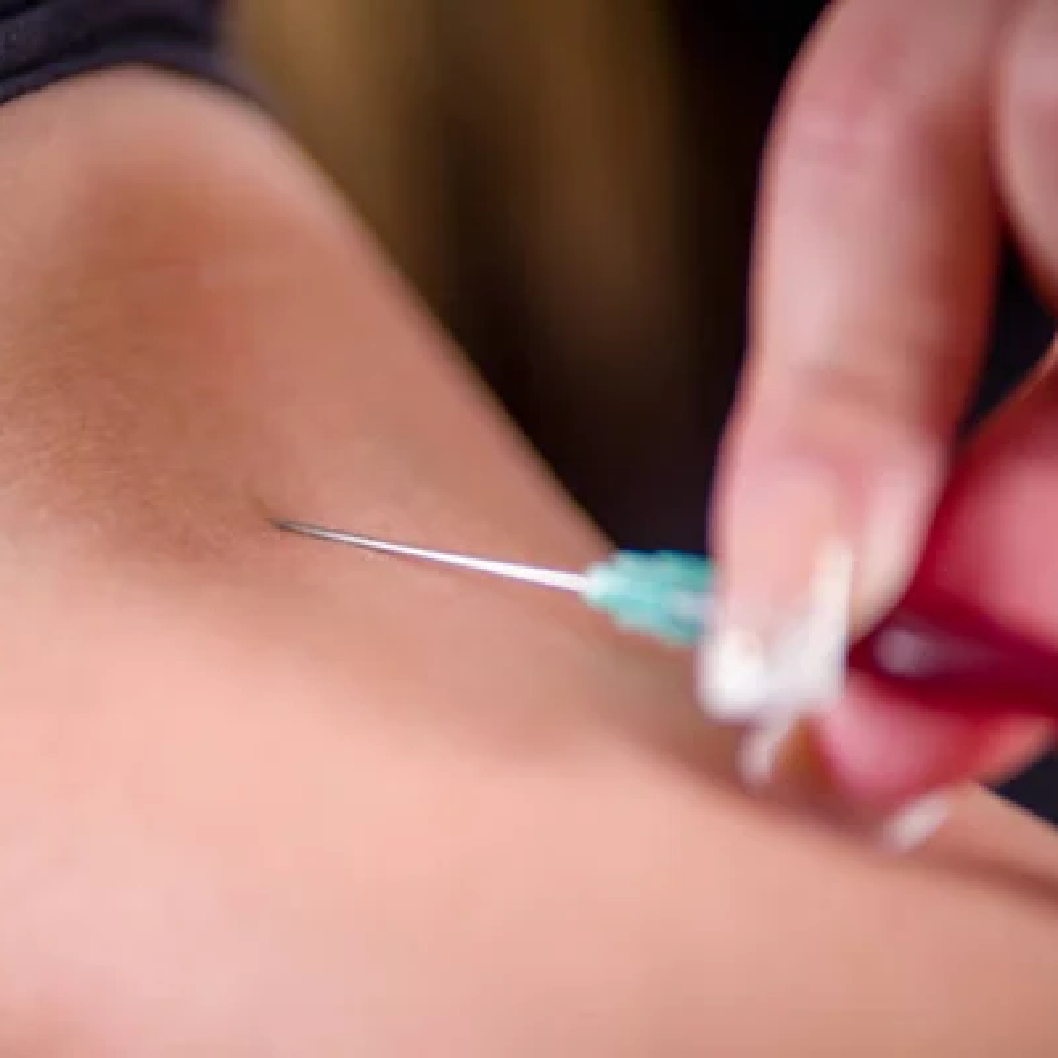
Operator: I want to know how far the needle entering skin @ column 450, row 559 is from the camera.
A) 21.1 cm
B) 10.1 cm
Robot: A
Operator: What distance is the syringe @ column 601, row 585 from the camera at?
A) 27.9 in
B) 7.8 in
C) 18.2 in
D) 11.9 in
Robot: B
